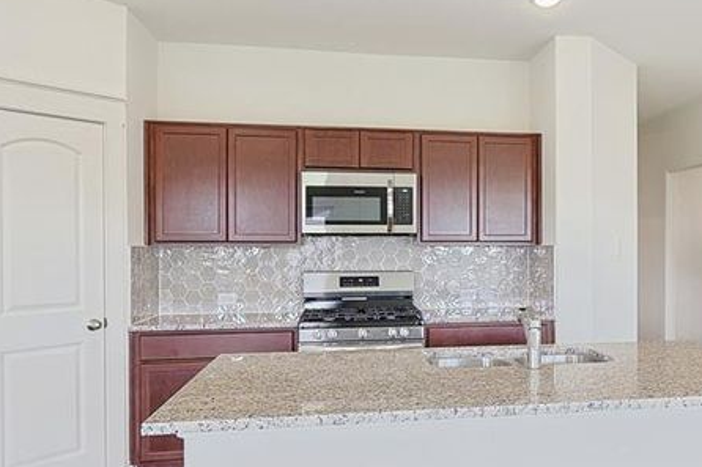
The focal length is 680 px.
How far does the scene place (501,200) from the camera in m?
4.44

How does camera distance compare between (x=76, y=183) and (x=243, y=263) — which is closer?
(x=76, y=183)

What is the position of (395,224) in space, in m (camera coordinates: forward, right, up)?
(4.42, 0.31, 0.06)

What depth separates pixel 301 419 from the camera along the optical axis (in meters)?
1.86

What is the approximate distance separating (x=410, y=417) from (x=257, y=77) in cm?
343

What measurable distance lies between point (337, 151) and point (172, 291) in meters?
1.42

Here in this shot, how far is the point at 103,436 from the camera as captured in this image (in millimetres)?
3991

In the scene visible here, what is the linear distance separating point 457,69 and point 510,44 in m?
0.51

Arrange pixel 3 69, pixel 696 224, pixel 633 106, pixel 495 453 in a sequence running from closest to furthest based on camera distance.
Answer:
pixel 495 453, pixel 3 69, pixel 633 106, pixel 696 224

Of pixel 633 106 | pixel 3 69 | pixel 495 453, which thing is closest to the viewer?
pixel 495 453

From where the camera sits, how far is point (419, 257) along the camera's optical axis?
4.74 metres

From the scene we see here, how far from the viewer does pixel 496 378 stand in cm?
223

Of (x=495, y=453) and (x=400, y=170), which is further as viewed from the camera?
(x=400, y=170)

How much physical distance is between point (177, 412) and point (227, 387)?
301mm

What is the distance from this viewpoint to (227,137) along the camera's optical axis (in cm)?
445

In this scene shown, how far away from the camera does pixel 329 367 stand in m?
2.52

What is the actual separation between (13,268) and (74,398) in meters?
0.76

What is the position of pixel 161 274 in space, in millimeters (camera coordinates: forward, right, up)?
(4709, -1190, -272)

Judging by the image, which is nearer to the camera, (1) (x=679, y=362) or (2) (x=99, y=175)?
(1) (x=679, y=362)

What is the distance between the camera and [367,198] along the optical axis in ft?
14.5

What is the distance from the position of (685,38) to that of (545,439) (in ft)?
10.1

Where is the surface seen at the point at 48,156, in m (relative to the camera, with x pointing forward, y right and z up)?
(3.83, -1.51, 0.39)

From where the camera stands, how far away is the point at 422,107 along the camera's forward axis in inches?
190
